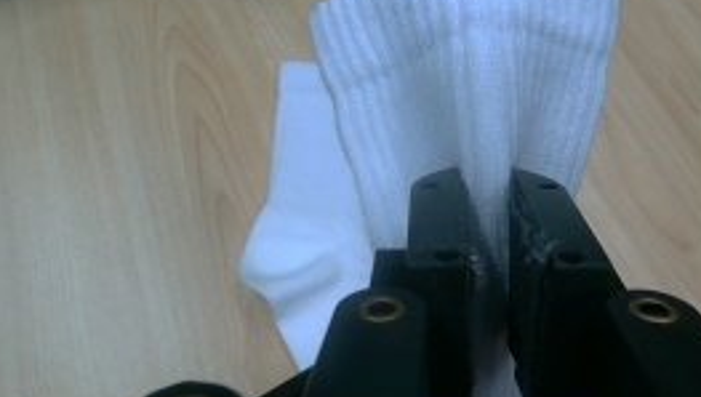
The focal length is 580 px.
Prompt: what depth is pixel (246, 113) at
Reply in plain English.
Response: It's 33.1 centimeters away.

Prompt: What's the straight distance from pixel (89, 334) over to pixel (537, 241)? Reply in plain English.
Response: Just about 25.0 centimeters.

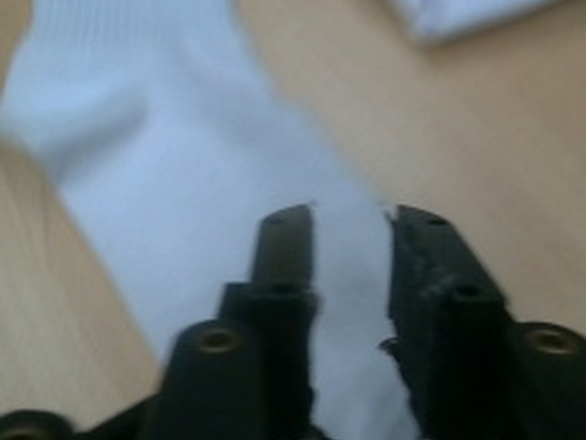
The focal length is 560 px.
Prompt: what depth is pixel (397, 113) at
Reply in plain English.
Response: It's 19.5 centimeters away.

Prompt: What's the straight distance from pixel (305, 300) over to pixel (541, 341)? Reply in plain English.
Response: Just about 3.1 centimeters.

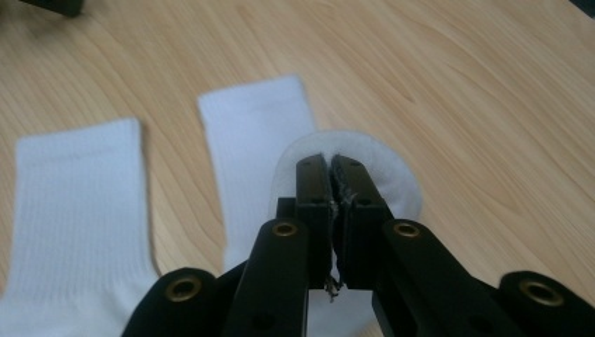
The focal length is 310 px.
Prompt: what depth is pixel (268, 21) at
Reply in plain English.
Response: It's 23.7 centimeters away.

Prompt: What's the straight distance from pixel (268, 21) over to pixel (190, 230)? Reply in plain English.
Response: Just about 16.7 centimeters.

